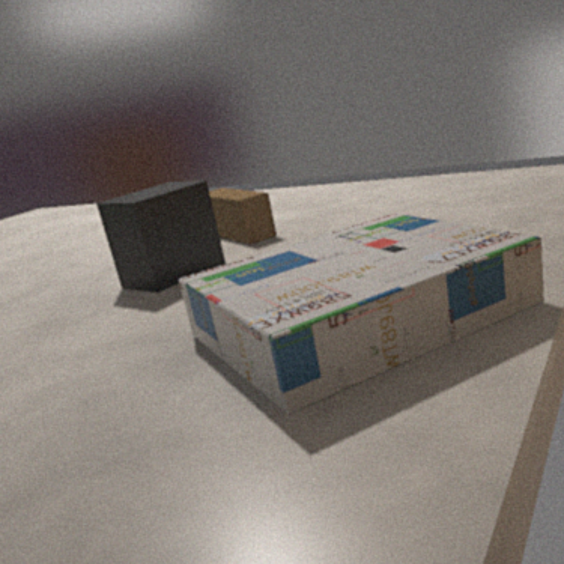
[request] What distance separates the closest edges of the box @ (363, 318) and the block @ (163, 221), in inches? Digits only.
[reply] 3.7
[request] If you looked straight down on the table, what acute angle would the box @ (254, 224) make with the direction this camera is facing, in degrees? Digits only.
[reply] 28
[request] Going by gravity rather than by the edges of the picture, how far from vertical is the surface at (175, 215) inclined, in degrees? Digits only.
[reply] 0
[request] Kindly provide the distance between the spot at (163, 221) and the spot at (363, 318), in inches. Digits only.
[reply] 8.3
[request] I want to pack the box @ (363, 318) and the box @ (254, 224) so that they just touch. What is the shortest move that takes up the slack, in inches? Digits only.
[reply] 5.8
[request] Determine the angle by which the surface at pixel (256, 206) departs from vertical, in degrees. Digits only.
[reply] 0
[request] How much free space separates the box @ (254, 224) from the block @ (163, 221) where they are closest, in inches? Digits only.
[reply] 1.6
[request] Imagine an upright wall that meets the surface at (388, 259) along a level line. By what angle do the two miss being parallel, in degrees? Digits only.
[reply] 90
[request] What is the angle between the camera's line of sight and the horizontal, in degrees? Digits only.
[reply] 17
